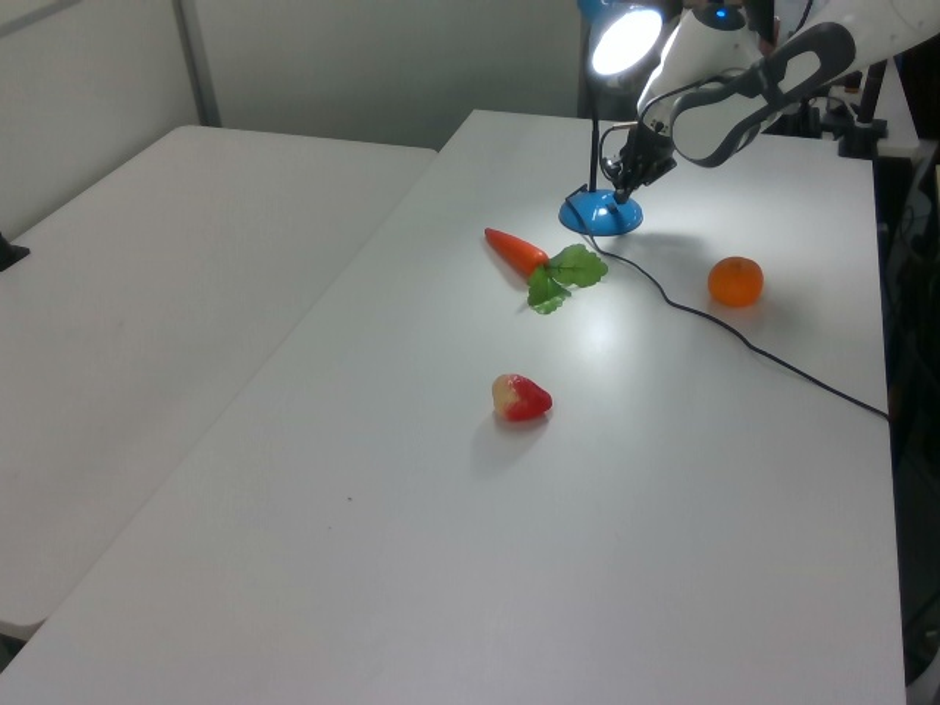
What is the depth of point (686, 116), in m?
1.113
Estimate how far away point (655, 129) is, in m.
1.251
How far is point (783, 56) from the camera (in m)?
1.010
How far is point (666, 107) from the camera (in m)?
1.227
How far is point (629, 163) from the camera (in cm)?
134.4
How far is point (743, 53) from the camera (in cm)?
113.9
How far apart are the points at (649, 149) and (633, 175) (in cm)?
7.2
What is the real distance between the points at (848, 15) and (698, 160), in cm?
23.9
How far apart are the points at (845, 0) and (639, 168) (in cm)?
42.0
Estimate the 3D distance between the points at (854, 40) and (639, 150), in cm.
38.0
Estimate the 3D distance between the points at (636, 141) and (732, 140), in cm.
22.4
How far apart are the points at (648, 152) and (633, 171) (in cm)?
5.8
